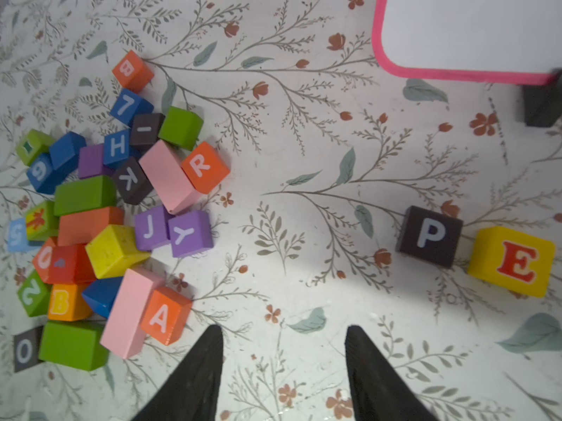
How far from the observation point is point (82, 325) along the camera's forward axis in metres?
0.208

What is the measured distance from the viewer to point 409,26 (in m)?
0.140

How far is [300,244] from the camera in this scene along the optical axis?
181 mm

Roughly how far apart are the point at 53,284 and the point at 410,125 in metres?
0.320

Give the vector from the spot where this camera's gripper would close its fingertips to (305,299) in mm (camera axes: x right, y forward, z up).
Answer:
(16, 78, -11)

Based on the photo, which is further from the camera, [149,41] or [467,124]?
[149,41]

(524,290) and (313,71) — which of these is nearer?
(524,290)

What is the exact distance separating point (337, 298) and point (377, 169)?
93mm

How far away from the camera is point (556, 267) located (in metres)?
0.139

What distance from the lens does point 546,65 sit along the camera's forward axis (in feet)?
0.429

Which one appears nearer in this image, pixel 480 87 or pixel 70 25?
pixel 480 87

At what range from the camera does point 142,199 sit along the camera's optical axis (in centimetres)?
22.5

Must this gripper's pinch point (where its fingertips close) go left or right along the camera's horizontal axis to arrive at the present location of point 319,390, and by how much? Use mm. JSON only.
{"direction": "right", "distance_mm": 25}

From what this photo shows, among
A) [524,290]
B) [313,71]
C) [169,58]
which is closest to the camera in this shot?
[524,290]

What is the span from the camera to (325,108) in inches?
7.63

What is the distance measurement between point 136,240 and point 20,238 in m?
0.143

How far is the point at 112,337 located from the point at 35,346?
8.2 centimetres

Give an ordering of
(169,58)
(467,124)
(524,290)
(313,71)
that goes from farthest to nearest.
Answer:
(169,58) → (313,71) → (467,124) → (524,290)

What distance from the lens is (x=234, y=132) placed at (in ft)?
0.699

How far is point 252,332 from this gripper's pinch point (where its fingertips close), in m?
0.095

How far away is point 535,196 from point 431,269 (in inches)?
3.01

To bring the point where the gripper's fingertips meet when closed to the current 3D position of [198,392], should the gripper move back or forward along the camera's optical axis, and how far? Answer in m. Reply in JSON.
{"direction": "back", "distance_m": 0.023}

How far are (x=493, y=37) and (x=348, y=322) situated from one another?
0.183m

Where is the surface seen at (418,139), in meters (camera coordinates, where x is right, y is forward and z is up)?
(0.101, 0.171, 0.048)

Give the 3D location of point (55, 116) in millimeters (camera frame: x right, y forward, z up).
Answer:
(-268, 281, 104)

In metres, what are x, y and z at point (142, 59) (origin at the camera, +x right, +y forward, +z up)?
(-0.152, 0.259, 0.155)

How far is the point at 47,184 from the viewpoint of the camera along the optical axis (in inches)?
9.73
